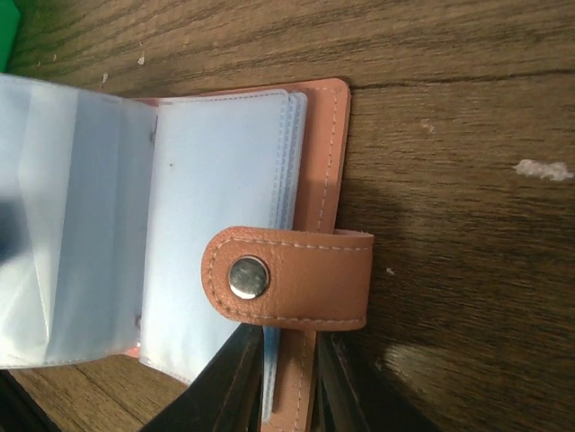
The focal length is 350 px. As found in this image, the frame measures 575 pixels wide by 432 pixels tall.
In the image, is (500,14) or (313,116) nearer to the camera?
(500,14)

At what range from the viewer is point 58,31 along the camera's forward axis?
0.212 m

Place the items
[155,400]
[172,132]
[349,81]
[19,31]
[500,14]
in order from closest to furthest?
[500,14]
[349,81]
[172,132]
[155,400]
[19,31]

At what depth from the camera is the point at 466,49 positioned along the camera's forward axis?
79 mm

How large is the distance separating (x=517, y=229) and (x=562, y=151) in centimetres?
1.7

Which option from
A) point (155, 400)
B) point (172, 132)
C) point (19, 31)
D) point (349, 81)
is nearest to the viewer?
point (349, 81)

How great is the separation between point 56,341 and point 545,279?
5.22 inches

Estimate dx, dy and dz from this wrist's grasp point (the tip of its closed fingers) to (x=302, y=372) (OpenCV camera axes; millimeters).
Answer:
(3, 7, -3)

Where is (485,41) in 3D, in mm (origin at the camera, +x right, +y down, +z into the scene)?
(45, -39, 77)

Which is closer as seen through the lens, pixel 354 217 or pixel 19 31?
pixel 354 217

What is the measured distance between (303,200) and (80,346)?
8.8cm

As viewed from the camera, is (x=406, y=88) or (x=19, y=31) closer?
(x=406, y=88)

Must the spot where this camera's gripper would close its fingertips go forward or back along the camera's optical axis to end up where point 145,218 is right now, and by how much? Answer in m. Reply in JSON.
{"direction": "forward", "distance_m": 0.033}

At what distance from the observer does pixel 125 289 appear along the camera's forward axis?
0.126 meters

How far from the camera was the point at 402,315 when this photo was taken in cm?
8.7

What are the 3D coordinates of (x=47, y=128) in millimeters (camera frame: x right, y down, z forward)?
(-73, -27, 106)

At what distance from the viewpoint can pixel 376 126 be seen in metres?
0.092

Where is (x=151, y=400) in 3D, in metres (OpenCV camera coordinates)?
(-0.057, 0.078, 0.148)

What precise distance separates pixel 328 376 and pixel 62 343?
87 millimetres

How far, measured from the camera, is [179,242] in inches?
4.62

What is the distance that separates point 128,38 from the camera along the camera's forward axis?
0.542 feet

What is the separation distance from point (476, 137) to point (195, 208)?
82 mm

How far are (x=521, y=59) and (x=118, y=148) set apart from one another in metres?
0.117

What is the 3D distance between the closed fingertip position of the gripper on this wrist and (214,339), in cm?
2.6

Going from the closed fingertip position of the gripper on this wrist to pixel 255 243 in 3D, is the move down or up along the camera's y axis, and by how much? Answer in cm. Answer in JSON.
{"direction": "up", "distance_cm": 2.9}

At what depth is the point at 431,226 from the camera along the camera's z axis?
0.273 ft

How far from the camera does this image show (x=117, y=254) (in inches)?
4.84
